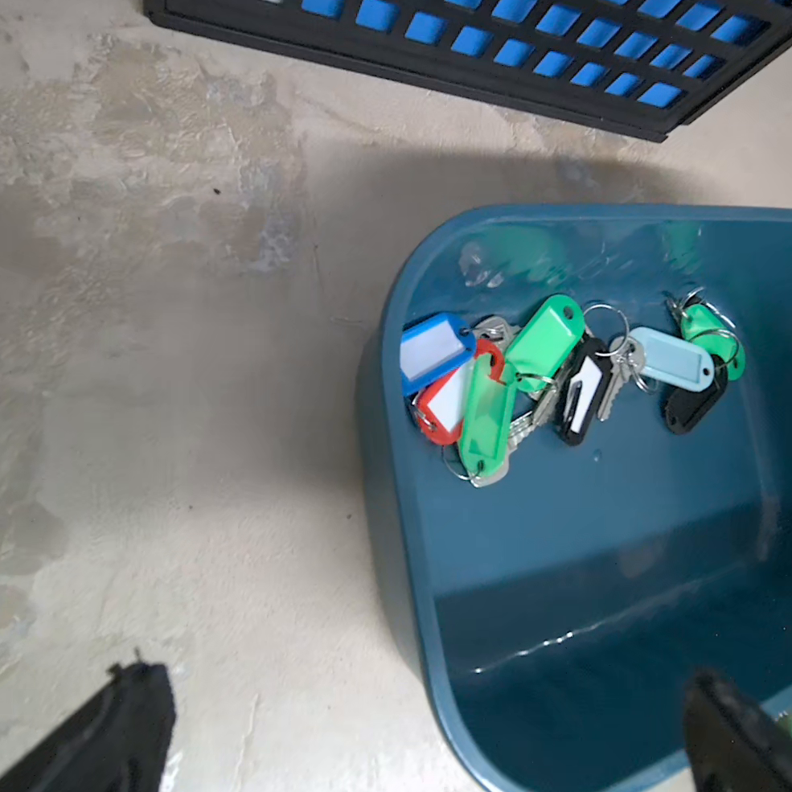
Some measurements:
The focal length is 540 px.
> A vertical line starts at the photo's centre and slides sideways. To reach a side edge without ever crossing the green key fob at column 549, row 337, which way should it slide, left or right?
Left.
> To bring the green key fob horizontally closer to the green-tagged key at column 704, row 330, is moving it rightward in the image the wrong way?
No.
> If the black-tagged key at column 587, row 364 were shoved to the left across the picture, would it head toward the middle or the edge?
The middle.
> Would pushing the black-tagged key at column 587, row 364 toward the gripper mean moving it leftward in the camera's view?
Yes.
